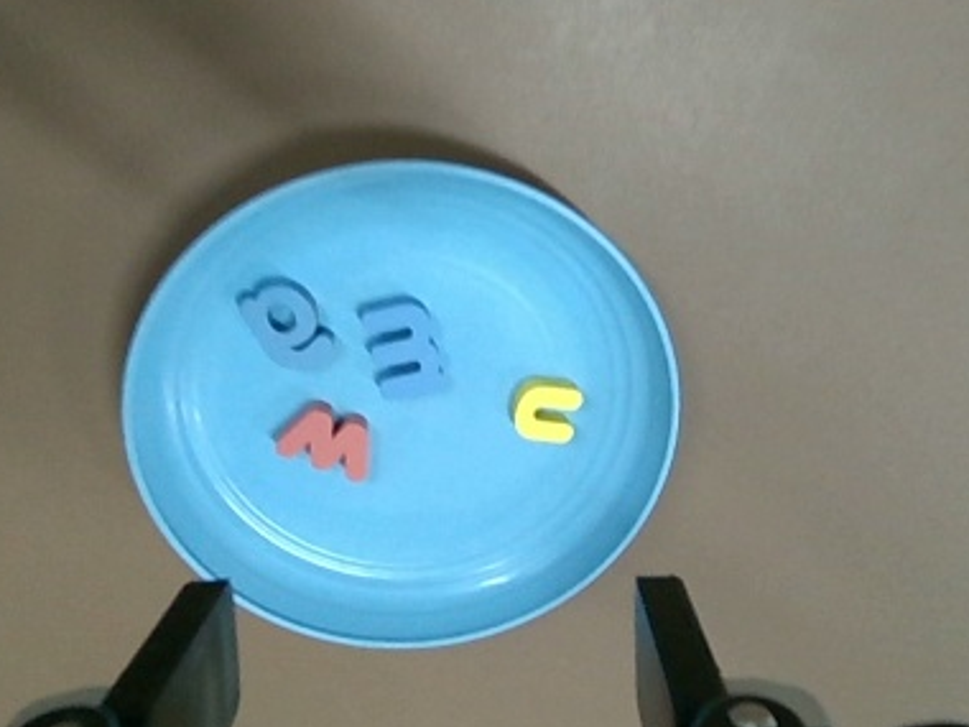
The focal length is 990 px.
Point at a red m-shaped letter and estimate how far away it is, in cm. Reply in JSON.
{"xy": [332, 440], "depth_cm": 36.3}
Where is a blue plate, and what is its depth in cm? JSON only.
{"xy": [401, 401], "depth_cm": 36.5}
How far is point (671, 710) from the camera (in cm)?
12.0
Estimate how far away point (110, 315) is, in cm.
35.2
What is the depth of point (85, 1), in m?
0.314
